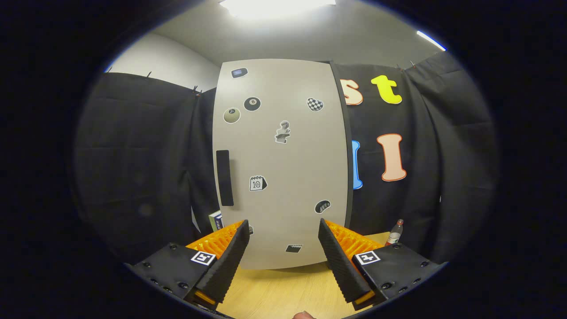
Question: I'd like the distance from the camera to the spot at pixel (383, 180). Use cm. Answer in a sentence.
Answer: From the viewpoint of this photo, the spot at pixel (383, 180) is 70.1 cm away.

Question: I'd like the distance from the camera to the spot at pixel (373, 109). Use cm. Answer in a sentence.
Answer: From the viewpoint of this photo, the spot at pixel (373, 109) is 70.8 cm away.

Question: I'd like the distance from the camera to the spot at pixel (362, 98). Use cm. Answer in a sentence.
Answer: From the viewpoint of this photo, the spot at pixel (362, 98) is 73.0 cm away.

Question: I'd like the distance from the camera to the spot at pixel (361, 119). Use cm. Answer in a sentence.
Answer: From the viewpoint of this photo, the spot at pixel (361, 119) is 74.1 cm away.

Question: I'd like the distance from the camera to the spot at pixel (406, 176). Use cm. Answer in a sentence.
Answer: From the viewpoint of this photo, the spot at pixel (406, 176) is 63.1 cm away.

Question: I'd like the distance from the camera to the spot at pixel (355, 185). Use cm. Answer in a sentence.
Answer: From the viewpoint of this photo, the spot at pixel (355, 185) is 75.7 cm away.

